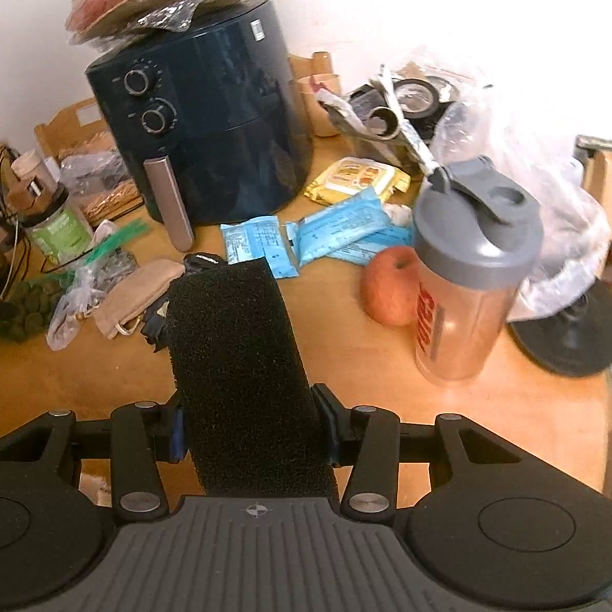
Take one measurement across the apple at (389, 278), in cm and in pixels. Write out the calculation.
True span ≈ 7.9 cm
Endpoints: (389, 248), (389, 328)
Span in the image = 328 − 248 = 80 px
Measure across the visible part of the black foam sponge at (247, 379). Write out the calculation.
True span ≈ 3.8 cm
Endpoints: (178, 397), (303, 365)
Span in the image = √((303 − 178)² + (397 − 365)²) = 129 px
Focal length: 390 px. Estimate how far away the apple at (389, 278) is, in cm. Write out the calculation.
Depth = focal length × true span / span in the image = 390 × 7.9 / 80 = 38.5 cm
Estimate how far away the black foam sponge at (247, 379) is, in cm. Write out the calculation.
Depth = focal length × true span / span in the image = 390 × 3.8 / 129 = 11.5 cm
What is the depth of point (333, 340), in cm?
39.4
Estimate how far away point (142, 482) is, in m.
0.063
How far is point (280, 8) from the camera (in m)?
0.601
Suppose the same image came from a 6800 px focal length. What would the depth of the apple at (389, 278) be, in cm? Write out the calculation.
Depth = focal length × true span / span in the image = 6800 × 7.9 / 80 = 671.5 cm
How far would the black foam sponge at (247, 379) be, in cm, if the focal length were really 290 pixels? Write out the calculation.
Depth = focal length × true span / span in the image = 290 × 3.8 / 129 = 8.5 cm
